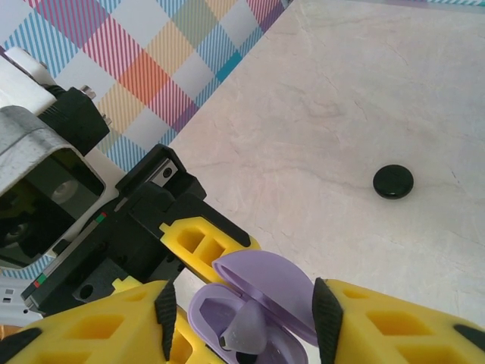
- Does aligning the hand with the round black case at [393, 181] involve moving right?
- Yes
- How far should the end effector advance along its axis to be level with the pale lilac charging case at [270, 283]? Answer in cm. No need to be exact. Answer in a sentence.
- The forward distance from the fingertips along the tool axis to the pale lilac charging case at [270, 283] is 1 centimetre.
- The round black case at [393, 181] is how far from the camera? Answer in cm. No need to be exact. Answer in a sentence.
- In this image, the depth of the round black case at [393, 181] is roughly 40 centimetres.
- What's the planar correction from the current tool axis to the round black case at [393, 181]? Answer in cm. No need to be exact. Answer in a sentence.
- Aligning the claw with the round black case at [393, 181] in the end effector's frame takes 20 centimetres right and 10 centimetres down.
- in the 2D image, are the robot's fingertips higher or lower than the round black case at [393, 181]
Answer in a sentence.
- The robot's fingertips are lower in the 2D image.
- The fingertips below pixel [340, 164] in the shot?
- Yes.
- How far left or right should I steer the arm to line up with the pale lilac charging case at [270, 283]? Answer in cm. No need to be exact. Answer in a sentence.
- Taken left-right from the claw, the pale lilac charging case at [270, 283] is located 1 centimetre right.
